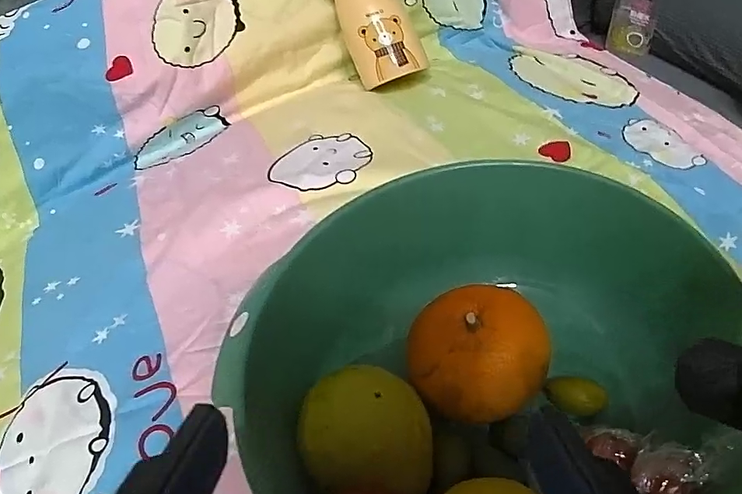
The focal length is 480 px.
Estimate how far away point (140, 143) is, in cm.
41.3
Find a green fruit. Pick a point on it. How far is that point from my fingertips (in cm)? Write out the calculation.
Where the fingertips would meet: pixel (383, 411), depth ≈ 13.1 cm
Green fruit: pixel (362, 429), depth ≈ 17.2 cm
Forward = object depth - fingertip depth = 17.2 - 13.1 = 4.1 cm
Right of the fingertips ≈ -0.8 cm
Down from the fingertips ≈ 1.8 cm
Distance = sqrt(forward^2 + right^2 + down^2) = sqrt(4.1^2 + (-0.8)^2 + 1.8^2) = 4.5 cm
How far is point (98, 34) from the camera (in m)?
0.353
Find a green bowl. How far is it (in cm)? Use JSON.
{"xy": [625, 282], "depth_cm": 22.2}
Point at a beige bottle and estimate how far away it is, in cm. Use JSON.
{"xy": [383, 47], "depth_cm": 40.1}
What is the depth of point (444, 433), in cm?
20.5
